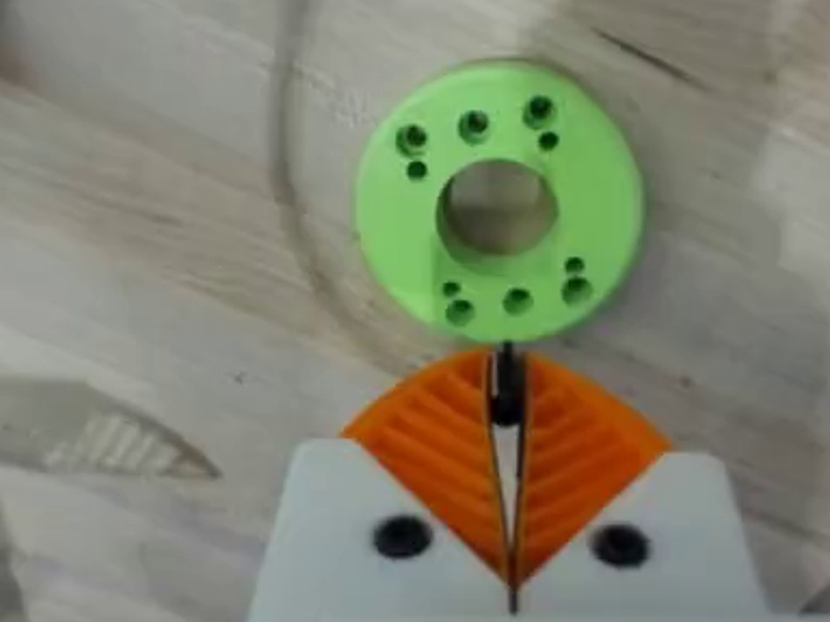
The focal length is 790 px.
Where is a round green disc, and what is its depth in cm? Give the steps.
Location: (498, 109)
Edges: (401, 106), (598, 303)
Size in pixels = √((598 - 401)² + (303 - 106)²) = 279 px
Actual size ≈ 8.5 cm
Distance from the camera = focal length · actual size / size in pixels = 790 · 8.5 / 279 = 24.1 cm
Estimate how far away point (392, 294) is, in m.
0.26
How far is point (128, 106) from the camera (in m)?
0.25
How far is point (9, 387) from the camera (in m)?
0.31
